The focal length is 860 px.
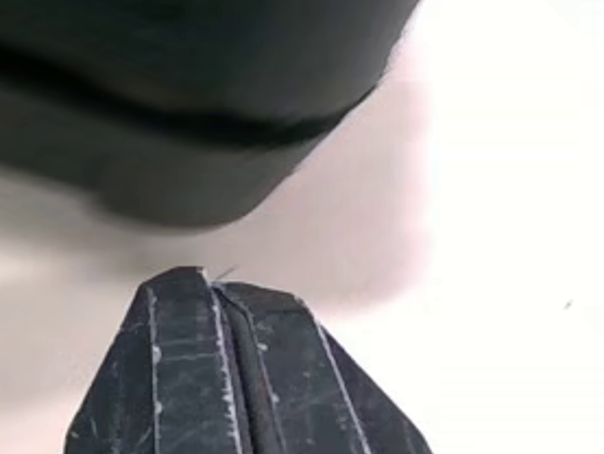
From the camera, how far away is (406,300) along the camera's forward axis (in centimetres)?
15.7

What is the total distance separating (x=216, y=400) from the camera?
0.07 m

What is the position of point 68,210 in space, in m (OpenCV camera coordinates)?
(-0.038, -0.003, 0.136)

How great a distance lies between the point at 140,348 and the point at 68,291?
58 millimetres

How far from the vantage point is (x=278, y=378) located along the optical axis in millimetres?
72

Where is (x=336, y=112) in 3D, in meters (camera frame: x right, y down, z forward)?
(0.005, -0.016, 0.127)

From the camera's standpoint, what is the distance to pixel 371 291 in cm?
15.4

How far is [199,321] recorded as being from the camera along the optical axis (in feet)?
0.25

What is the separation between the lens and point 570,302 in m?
0.18

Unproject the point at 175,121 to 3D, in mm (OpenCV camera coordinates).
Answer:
(-17, -14, 113)

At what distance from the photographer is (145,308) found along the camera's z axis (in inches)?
3.13

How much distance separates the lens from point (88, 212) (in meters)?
0.14

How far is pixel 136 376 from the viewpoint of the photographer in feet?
0.23
